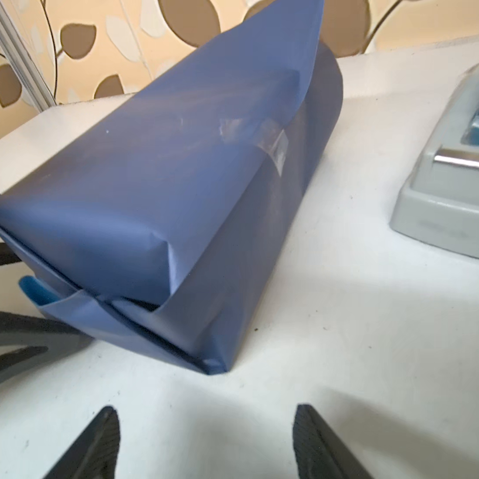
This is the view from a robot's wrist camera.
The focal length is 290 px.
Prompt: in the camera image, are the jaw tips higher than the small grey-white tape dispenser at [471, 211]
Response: No.

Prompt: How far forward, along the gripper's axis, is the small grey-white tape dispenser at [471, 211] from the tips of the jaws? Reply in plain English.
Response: Looks like 65 mm.

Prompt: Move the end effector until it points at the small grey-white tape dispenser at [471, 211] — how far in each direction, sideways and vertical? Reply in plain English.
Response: You'd go 123 mm to the right and 44 mm up.

